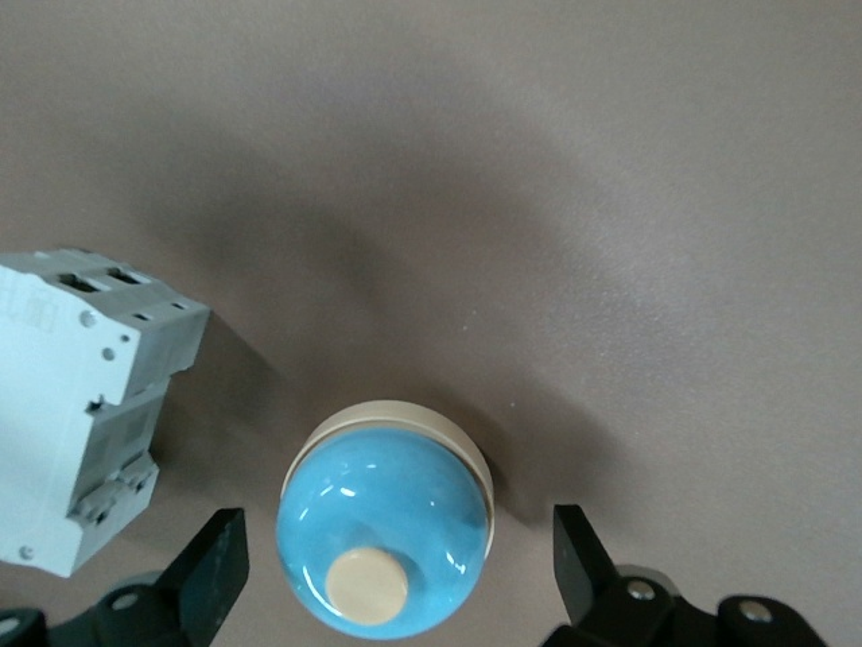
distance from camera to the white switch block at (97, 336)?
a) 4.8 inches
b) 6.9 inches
a

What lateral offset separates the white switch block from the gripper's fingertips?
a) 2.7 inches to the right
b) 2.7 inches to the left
b

